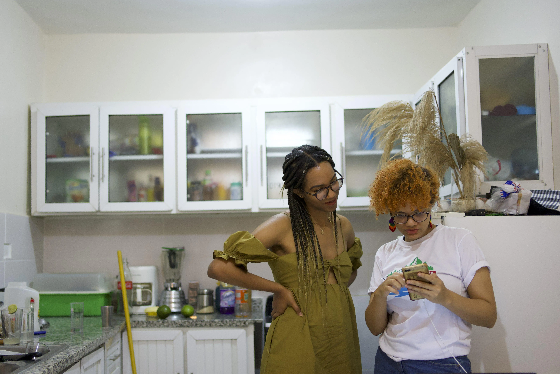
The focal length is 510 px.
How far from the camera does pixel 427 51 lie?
340cm

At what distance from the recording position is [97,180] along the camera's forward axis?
9.56ft

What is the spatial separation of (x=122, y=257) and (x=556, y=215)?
7.68ft

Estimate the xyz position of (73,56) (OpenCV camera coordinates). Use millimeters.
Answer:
(-1355, -856, 3293)

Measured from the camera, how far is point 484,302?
143cm

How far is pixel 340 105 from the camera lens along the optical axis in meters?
3.01

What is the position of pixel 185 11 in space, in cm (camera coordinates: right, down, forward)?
(-56, -104, 302)

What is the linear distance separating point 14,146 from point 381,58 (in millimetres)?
2306

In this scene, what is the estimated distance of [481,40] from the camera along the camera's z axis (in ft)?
9.90

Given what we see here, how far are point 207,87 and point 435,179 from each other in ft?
6.73

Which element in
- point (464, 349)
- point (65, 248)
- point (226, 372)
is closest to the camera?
point (464, 349)

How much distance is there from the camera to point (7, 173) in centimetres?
267

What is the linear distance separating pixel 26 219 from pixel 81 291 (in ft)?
1.79

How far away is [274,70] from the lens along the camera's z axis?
334 centimetres

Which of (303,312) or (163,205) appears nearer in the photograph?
(303,312)

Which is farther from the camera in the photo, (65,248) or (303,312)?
(65,248)

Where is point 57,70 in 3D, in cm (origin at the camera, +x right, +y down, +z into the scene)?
(-145, -76, 328)

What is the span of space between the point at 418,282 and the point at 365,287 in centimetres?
197

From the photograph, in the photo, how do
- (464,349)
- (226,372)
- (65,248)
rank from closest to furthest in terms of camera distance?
(464,349), (226,372), (65,248)

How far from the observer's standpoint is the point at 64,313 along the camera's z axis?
2.79 meters

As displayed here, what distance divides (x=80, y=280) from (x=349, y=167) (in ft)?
5.56

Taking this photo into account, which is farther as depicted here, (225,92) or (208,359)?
(225,92)

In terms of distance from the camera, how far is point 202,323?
8.61 ft
